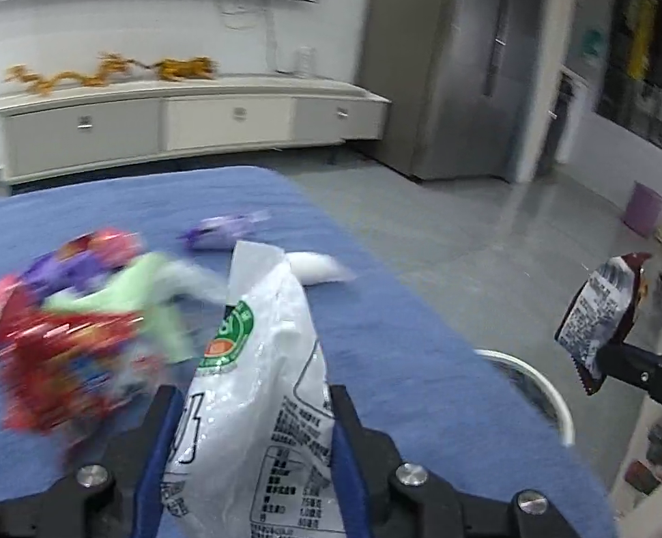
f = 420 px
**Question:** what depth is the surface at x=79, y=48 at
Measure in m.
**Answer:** 1.28 m

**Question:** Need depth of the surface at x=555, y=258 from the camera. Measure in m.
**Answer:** 1.82 m

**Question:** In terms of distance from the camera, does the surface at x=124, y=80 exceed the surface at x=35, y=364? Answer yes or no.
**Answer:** yes

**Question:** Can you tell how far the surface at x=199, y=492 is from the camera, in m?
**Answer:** 0.09 m

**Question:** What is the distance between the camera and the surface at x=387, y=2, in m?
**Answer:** 1.91 m

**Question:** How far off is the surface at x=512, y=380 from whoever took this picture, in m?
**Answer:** 0.67 m

